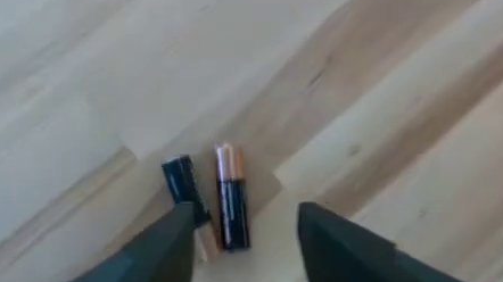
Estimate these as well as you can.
What's the spacing between the jaw tips and the dark coppery battery at (230,158)? No need to be exact. about 3 in
